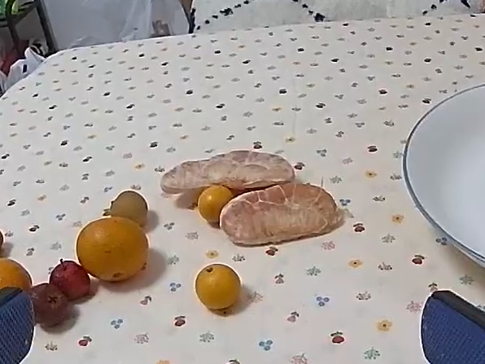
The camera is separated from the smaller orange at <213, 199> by 396 mm.
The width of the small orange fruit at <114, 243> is 44 mm.
